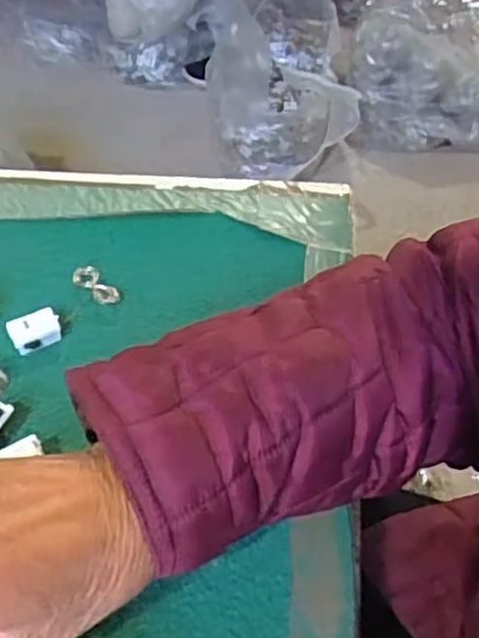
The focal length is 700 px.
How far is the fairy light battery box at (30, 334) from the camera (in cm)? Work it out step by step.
Edges: (8, 336), (59, 316)
Actual size ≈ 3.2 cm
Size in the image = √((59 - 8)² + (336 - 316)²) = 55 px
Depth = focal length × actual size / size in the image = 700 × 3.2 / 55 = 40.7 cm
